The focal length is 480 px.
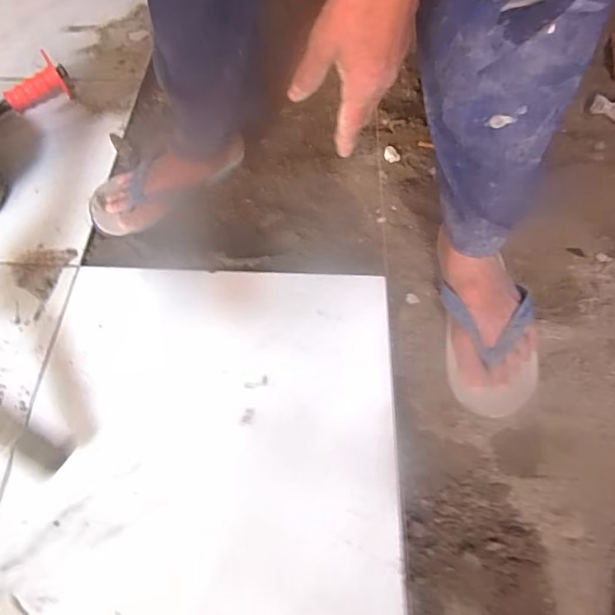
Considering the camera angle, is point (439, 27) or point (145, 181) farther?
point (145, 181)

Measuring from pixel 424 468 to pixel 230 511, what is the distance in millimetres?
208

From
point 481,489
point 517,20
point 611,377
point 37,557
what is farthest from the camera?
point 611,377

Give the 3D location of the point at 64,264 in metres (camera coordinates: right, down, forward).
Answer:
(-0.322, -0.057, 0.615)

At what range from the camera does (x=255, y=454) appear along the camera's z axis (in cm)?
49.6

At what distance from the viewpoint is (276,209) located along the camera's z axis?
0.702 m

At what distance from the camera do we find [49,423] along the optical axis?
1.636ft

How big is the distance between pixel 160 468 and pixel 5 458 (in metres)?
0.167

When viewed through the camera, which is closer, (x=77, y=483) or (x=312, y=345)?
(x=77, y=483)

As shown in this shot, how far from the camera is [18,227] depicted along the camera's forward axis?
2.160 feet

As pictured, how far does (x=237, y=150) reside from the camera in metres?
0.726

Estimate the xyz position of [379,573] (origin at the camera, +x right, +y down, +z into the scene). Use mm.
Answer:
(64, 240, 447)

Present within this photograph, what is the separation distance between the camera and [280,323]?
0.568 m

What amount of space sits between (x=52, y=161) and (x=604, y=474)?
836 millimetres

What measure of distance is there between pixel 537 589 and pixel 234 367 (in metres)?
0.367

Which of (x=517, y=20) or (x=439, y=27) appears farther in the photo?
(x=439, y=27)

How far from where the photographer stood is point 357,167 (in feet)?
2.453

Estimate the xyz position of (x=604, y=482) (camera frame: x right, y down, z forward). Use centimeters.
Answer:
(30.8, 18.2, 53.3)

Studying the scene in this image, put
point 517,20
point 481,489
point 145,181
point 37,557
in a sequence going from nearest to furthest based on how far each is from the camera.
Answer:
point 517,20, point 37,557, point 481,489, point 145,181

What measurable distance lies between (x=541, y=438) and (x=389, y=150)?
46.5 cm

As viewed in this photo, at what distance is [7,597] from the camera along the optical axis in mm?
425

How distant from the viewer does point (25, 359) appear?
543mm

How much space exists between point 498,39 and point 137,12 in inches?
31.84
